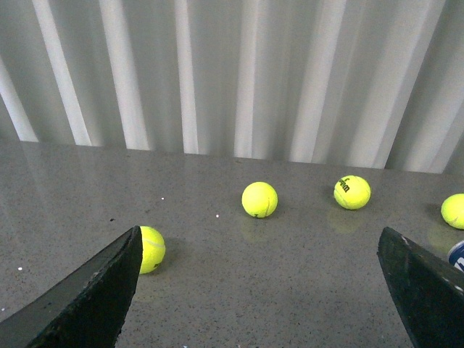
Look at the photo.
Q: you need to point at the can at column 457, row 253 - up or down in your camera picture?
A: Should be down.
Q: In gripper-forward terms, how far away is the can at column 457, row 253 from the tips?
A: Roughly 18.9 cm ahead of the tips.
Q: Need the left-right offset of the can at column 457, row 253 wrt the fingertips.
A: Close to 27.7 cm right.
